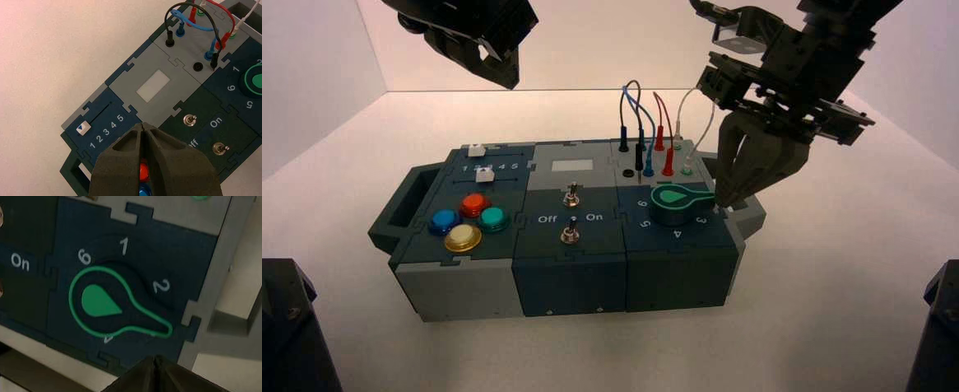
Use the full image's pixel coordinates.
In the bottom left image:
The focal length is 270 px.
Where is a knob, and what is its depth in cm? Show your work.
Location: (110, 306)
Endpoints: (120, 334), (121, 273)
Size in the image = sqrt((121 - 120)^2 + (334 - 273)^2) = 61 px
True size: about 3.5 cm
Distance from the camera = focal length * true size / size in the image = 270 * 3.5 / 61 = 15.5 cm
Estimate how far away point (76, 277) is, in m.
0.154
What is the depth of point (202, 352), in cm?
16.3
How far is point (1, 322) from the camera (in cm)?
21.9
